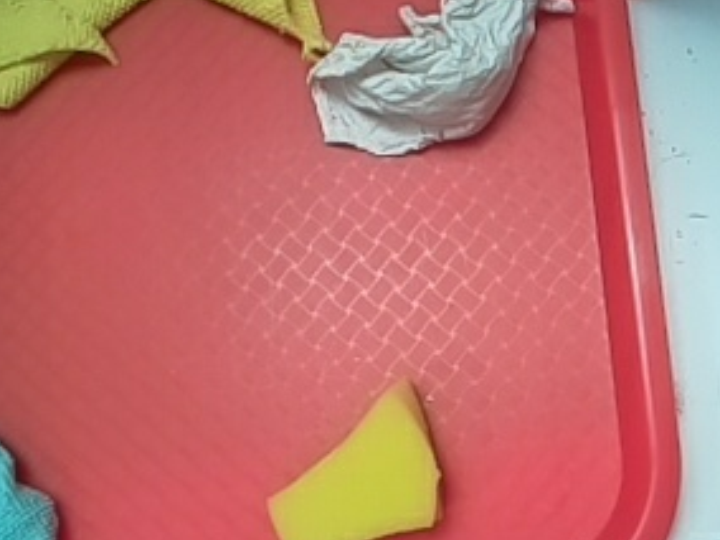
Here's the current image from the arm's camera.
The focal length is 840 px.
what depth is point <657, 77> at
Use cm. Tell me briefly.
Measured from the camera, point <657, 77> is 30.8 cm away.

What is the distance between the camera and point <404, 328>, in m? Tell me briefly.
The estimated depth of point <404, 328> from the camera is 0.300 m.

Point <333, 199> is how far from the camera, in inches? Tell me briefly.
Measured from the camera, point <333, 199> is 12.4 in away.

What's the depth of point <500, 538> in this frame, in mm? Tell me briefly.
Point <500, 538> is at a depth of 277 mm.

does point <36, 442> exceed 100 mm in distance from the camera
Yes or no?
yes

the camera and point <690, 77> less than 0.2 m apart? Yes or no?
no

